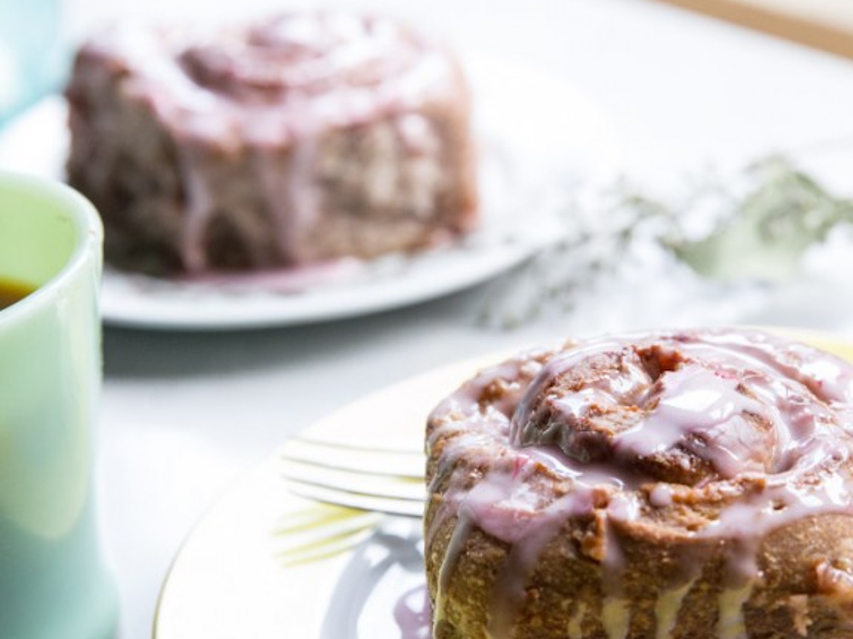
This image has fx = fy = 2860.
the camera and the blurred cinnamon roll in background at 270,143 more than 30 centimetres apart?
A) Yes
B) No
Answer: A
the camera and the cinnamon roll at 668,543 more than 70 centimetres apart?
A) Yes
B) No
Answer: B
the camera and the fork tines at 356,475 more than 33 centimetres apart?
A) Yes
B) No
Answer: A
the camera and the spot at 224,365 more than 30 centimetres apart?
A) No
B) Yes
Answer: B
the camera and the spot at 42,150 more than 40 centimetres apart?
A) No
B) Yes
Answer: B
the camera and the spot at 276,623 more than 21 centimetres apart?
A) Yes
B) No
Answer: A
